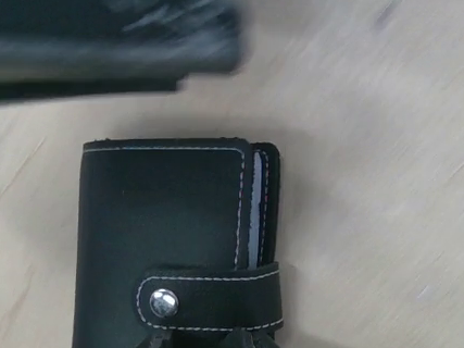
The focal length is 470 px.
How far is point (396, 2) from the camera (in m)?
0.154
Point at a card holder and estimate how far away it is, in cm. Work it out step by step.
Pixel: (176, 268)
Endpoints: (76, 296), (279, 306)
Apparent size = sqrt((279 - 76)^2 + (306 - 296)^2) = 203 px
True size ≈ 7.0 cm
Depth = focal length * true size / apparent size = 470 * 7.0 / 203 = 16.2 cm
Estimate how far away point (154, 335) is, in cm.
13.7
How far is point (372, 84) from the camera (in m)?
0.156
